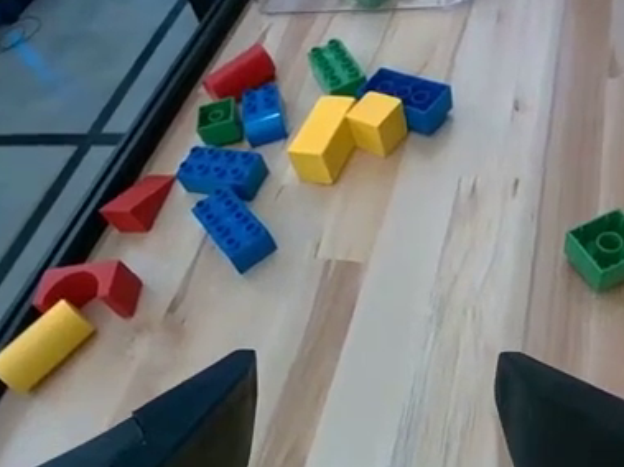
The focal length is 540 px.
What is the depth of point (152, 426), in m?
0.072
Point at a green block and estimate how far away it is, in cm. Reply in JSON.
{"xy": [611, 252], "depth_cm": 27.6}
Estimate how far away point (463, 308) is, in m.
0.304
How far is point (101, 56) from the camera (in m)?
2.453
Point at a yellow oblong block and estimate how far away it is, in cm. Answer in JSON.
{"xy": [55, 336], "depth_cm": 34.5}
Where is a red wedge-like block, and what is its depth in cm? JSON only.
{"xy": [132, 211], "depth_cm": 39.5}
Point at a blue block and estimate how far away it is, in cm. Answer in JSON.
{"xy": [237, 232], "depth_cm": 35.7}
